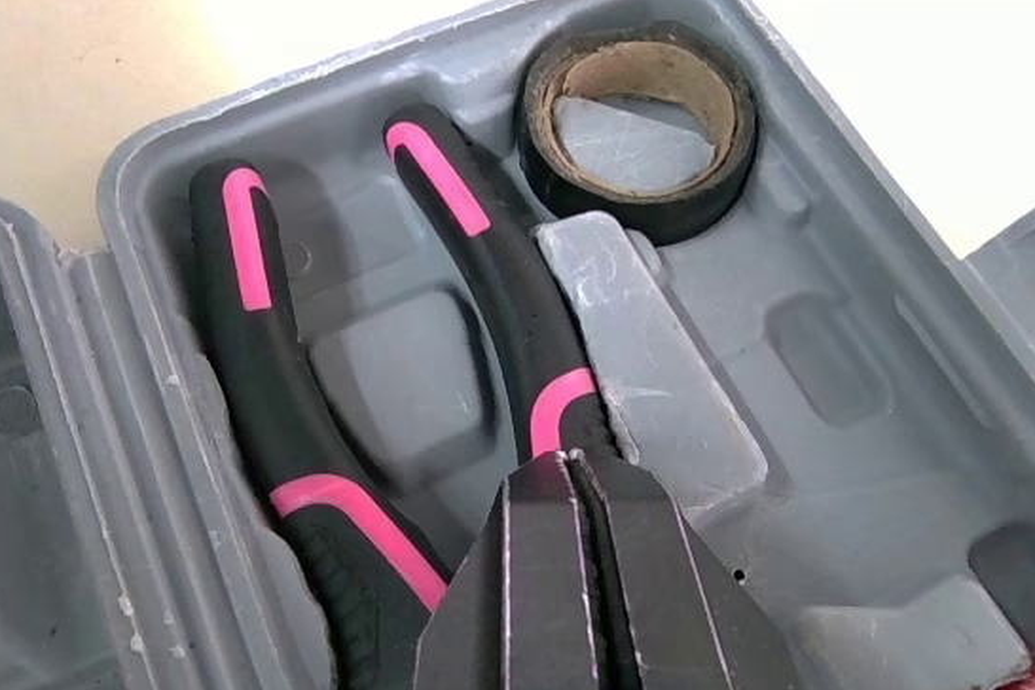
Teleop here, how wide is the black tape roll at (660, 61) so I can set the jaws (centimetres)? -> Around 4.3 centimetres, I'd say.
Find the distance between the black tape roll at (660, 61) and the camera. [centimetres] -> Around 13.6 centimetres.
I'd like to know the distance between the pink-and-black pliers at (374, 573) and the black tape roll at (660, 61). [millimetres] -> Roughly 106 millimetres.
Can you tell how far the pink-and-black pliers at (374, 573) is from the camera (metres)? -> Its depth is about 0.100 metres.
